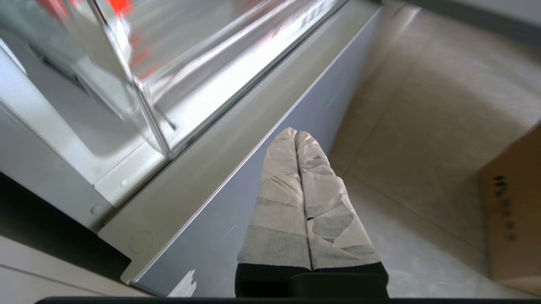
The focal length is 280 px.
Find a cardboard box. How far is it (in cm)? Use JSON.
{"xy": [509, 176], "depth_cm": 102.3}
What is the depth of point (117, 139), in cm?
26.9
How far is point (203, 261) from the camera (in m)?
0.380
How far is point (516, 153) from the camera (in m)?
1.017
